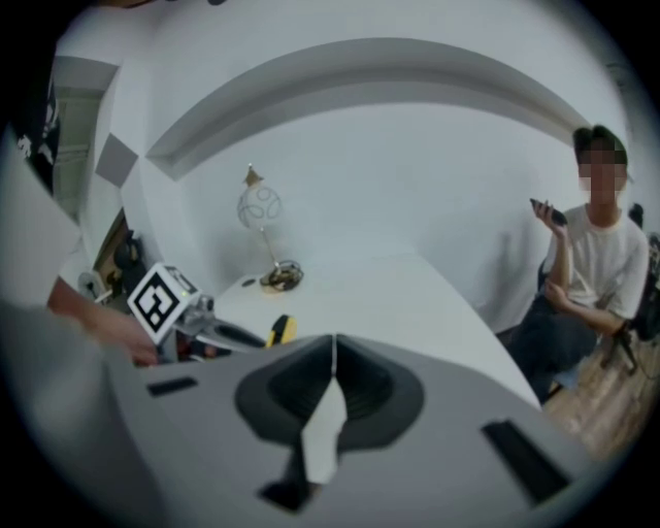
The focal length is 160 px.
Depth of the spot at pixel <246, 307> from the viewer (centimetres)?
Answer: Roughly 47.0 cm from the viewpoint.
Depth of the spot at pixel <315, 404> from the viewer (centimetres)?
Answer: Roughly 8.2 cm from the viewpoint.
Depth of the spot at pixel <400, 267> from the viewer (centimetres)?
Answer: Roughly 54.2 cm from the viewpoint.
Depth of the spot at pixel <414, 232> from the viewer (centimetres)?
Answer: Roughly 56.6 cm from the viewpoint.
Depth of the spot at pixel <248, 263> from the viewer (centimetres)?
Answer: Roughly 70.0 cm from the viewpoint.
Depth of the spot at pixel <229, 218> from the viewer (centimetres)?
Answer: Roughly 61.8 cm from the viewpoint.
